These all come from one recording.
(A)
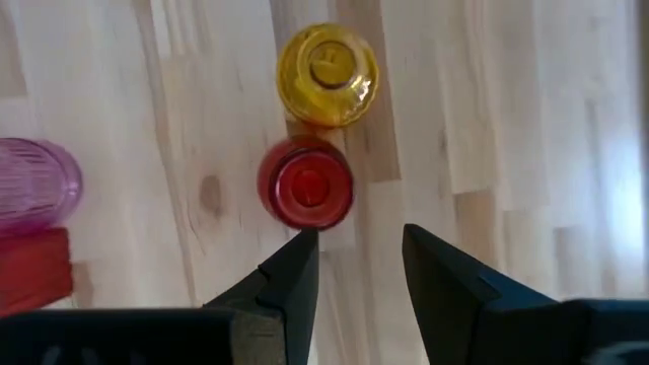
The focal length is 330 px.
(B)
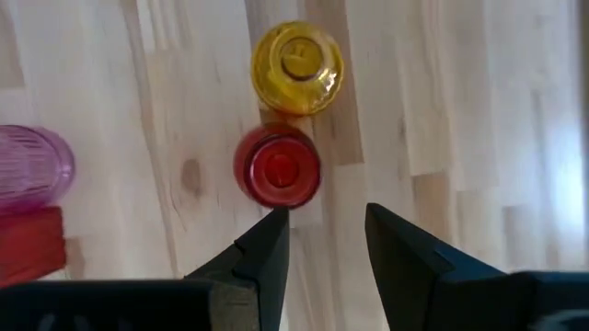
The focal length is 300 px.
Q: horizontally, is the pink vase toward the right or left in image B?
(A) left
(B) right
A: A
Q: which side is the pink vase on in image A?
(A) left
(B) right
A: A
